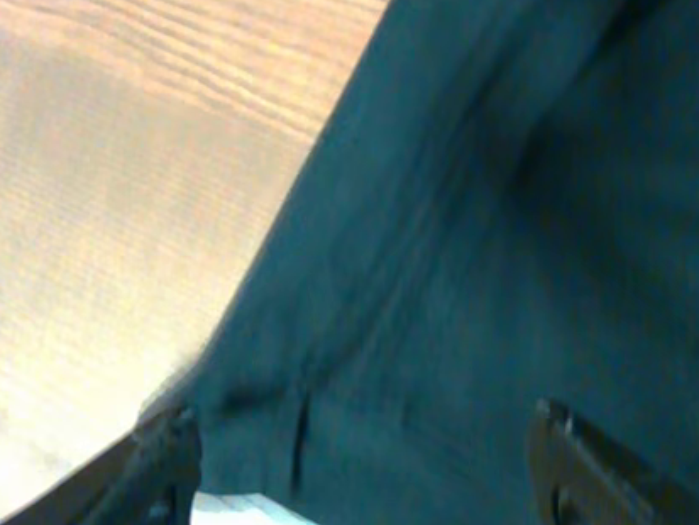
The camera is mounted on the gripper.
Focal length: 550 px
How far away from the fingertips is the black fabric at (588, 224)? In millimeters, please.
175
